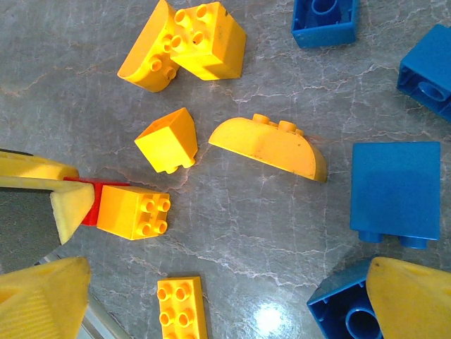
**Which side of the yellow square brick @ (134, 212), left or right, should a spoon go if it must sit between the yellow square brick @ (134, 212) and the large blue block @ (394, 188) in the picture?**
Right.

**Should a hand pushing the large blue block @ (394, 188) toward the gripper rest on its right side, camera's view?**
Yes.

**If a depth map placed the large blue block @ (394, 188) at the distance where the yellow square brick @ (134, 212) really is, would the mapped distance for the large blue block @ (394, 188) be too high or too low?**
Too high.

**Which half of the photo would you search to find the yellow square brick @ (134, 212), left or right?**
Left.

